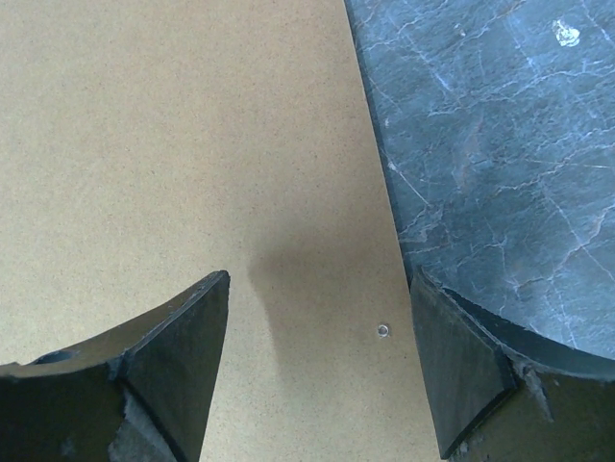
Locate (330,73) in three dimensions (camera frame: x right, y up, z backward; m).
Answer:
(0.009, 0.061, -0.160)

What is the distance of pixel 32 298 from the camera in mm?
201

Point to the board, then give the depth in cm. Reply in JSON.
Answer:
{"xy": [109, 125], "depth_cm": 18.7}

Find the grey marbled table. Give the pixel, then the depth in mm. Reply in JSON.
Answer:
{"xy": [570, 144], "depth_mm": 134}

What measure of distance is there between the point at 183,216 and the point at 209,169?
0.89 inches

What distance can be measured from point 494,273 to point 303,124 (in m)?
0.090

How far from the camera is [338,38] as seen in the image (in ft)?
0.521

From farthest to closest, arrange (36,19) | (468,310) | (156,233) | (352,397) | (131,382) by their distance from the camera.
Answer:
(36,19)
(156,233)
(352,397)
(468,310)
(131,382)

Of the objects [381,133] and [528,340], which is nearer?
[528,340]

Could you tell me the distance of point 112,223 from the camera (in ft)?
0.613

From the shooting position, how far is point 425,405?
15.1 cm

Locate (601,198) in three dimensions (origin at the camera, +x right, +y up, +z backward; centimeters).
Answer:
(9.6, 1.1, -13.1)

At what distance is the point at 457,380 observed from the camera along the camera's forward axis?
0.095 meters

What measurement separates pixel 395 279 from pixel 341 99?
71mm

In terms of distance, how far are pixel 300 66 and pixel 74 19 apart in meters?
0.120

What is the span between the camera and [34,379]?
50 mm

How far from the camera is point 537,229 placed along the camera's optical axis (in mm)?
138

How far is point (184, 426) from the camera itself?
0.102 m
